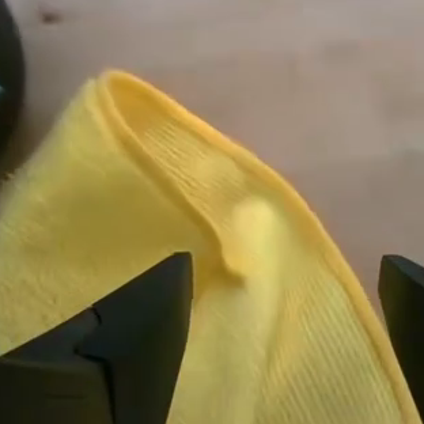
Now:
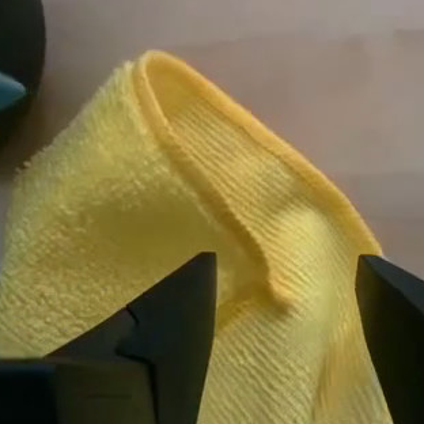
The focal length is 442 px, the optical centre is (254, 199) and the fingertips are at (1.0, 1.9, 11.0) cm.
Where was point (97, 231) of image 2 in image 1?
[72, 223]
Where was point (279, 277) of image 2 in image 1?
[233, 255]
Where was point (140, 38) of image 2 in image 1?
[107, 63]
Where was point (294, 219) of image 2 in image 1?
[246, 207]
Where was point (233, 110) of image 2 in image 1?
[185, 116]
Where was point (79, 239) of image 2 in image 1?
[57, 232]
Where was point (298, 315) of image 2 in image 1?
[251, 288]
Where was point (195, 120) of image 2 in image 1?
[153, 128]
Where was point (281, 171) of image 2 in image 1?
[233, 167]
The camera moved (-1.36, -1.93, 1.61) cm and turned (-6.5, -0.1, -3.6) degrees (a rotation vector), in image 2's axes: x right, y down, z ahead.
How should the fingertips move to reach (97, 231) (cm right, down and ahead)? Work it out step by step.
Match in image 1: (72, 223)
Lens distortion: small
With the camera's turn undone = (72, 223) rotated by (6.5, 0.1, 3.6) degrees = (73, 161)
Disparity in y = 161 - 231 = -70 px
Pixels from centre = 161 - 199 = -38 px
Depth = (focal length * move down - pixels from centre * move ahead) / disparity = (442 * (-1.93) - (-38) * 1.61) / (-70) = (-853.06 - (-61.18)) / (-70) = -791.88 / (-70) = 11.3 cm
Right of the camera = (x - centre x) * depth / focal length = (97 - 254) * 11.3 / 442 = -4.0 cm
Down from the camera = (y - centre y) * depth / focal length = (231 - 199) * 11.3 / 442 = 0.8 cm
From the fingertips = (right, down, depth) - fingertips = (-4.0, 0.8, 11.3) - (1.0, 1.9, 11.0) = (-5.0, -1.1, 0.3) cm
If I closed now, would that point be between the fingertips? no
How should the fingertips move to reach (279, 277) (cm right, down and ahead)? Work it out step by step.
Match in image 1: (233, 255)
Lens distortion: small
With the camera's turn undone = (233, 255) rotated by (6.5, 0.1, 3.6) degrees = (232, 203)
Disparity in y = 203 - 277 = -74 px
Pixels from centre = 203 - 199 = 4 px
Depth = (focal length * move down - pixels from centre * move ahead) / disparity = (442 * (-1.93) - 4 * 1.61) / (-74) = (-853.06 - 6.44) / (-74) = -859.5 / (-74) = 11.6 cm
Right of the camera = (x - centre x) * depth / focal length = (279 - 254) * 11.6 / 442 = 0.7 cm
Down from the camera = (y - centre y) * depth / focal length = (277 - 199) * 11.6 / 442 = 2.0 cm
From the fingertips = (right, down, depth) - fingertips = (0.7, 2.0, 11.6) - (1.0, 1.9, 11.0) = (-0.3, 0.1, 0.6) cm
If I closed now, would that point be between the fingertips? maybe
